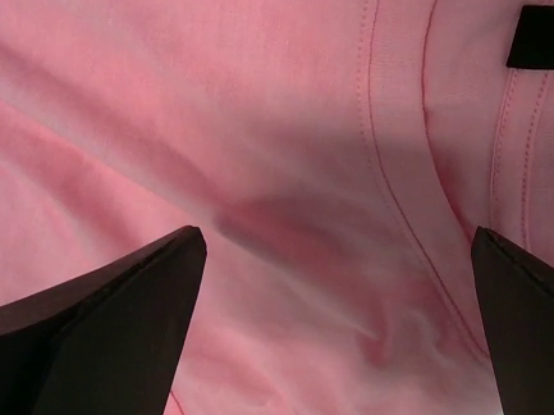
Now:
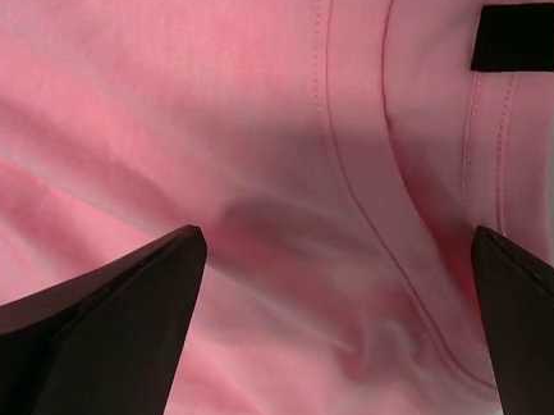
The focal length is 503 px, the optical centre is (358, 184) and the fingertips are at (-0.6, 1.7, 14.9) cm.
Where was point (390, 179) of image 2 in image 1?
[424, 170]
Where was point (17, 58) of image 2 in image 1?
[76, 38]
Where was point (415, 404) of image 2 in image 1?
[434, 391]
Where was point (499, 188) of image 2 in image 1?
[526, 184]
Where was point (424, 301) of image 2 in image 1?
[449, 290]
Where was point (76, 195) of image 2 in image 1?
[122, 172]
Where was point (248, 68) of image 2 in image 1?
[295, 57]
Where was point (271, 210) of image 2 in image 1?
[307, 196]
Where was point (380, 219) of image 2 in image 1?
[411, 209]
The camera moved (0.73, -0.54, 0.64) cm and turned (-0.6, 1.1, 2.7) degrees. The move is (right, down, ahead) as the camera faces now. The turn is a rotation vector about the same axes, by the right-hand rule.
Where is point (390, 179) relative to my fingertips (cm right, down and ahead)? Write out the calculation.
Match in image 1: (424, 170)
Lens distortion: small
Corrected for the turn = (424, 170) rotated by (0.6, -1.1, -2.7) degrees = (413, 162)
Parallax in x = 413 - 390 = 23 px
Pixels from centre = 413 - 358 = 55 px
Depth = (focal length * move right - pixels from centre * move ahead) / parallax = (503 * 0.73 - 55 * 0.64) / 23 = (367.19 - 35.2) / 23 = 331.99 / 23 = 14.4 cm
Right of the camera = (x - centre x) * depth / focal length = (390 - 358) * 14.4 / 503 = 0.9 cm
Down from the camera = (y - centre y) * depth / focal length = (179 - 184) * 14.4 / 503 = -0.1 cm
Offset = (right, down, depth) - fingertips = (0.9, -0.1, 14.4) - (-0.6, 1.7, 14.9) = (1.5, -1.8, -0.5) cm
Between the fingers? maybe
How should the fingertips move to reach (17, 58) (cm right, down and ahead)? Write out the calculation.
Match in image 1: (76, 38)
Lens distortion: small
Corrected for the turn = (76, 38) rotated by (0.6, -1.1, -2.7) degrees = (55, 44)
Parallax in x = 55 - 17 = 38 px
Pixels from centre = 55 - 358 = -303 px
Depth = (focal length * move right - pixels from centre * move ahead) / parallax = (503 * 0.73 - (-303) * 0.64) / 38 = (367.19 - (-193.92)) / 38 = 561.11 / 38 = 14.8 cm
Right of the camera: about -10.2 cm
Down from the camera: about -3.8 cm
Offset = (right, down, depth) - fingertips = (-10.2, -3.8, 14.8) - (-0.6, 1.7, 14.9) = (-9.6, -5.5, -0.1) cm
Between the fingers? no
